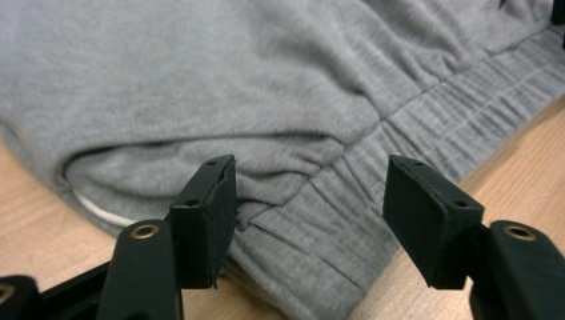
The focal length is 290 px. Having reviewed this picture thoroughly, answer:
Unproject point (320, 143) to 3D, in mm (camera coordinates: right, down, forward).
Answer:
(14, -7, 111)

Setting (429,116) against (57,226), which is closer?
(57,226)

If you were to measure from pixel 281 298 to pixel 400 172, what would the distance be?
0.05 m

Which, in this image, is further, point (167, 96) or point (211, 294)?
point (167, 96)

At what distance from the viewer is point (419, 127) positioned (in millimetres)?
124

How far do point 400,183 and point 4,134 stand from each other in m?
0.14

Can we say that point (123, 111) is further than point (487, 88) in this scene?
No

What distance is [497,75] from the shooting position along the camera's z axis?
0.531 feet

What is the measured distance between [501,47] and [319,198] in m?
0.16

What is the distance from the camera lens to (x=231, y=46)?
0.15 meters

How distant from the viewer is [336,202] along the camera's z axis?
0.10m

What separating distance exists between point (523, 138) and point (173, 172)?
182mm

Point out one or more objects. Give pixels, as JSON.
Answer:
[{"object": "gathered elastic band", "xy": [313, 220]}]

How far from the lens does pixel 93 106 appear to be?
4.43 inches

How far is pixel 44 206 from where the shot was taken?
3.75 inches

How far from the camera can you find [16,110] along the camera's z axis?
105mm

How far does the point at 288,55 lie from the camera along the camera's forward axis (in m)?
0.14

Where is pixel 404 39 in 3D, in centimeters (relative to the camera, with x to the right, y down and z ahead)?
(7.1, -7.1, 16.8)
